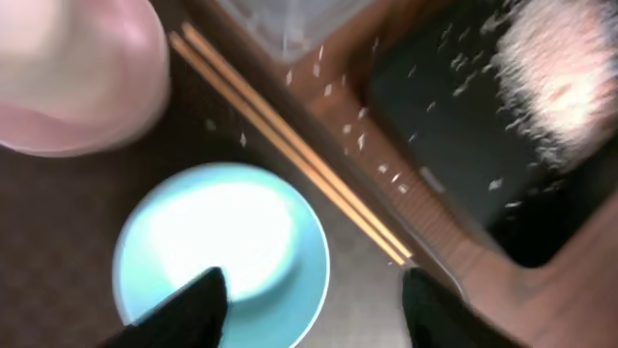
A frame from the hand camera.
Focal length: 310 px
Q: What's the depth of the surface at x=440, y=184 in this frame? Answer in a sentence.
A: From the lens, the surface at x=440, y=184 is about 0.252 metres away.
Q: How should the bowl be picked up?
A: Grip it gently by the rim.
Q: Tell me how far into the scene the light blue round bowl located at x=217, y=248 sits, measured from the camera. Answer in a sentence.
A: The distance from the camera to the light blue round bowl located at x=217, y=248 comes out to 0.223 metres.
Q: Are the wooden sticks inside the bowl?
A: No, they're beside it.
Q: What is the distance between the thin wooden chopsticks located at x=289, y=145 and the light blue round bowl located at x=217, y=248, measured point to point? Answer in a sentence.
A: The distance separating the thin wooden chopsticks located at x=289, y=145 and the light blue round bowl located at x=217, y=248 is roughly 0.091 metres.
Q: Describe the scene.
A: A light blue bowl sits on a dark patterned surface beside a pair of thin wooden sticks. A pinkish dish is at the upper left, and a black tray-like object with pale material on it is at the upper right. Two dark, blurry gripper fingers show at the bottom edge.
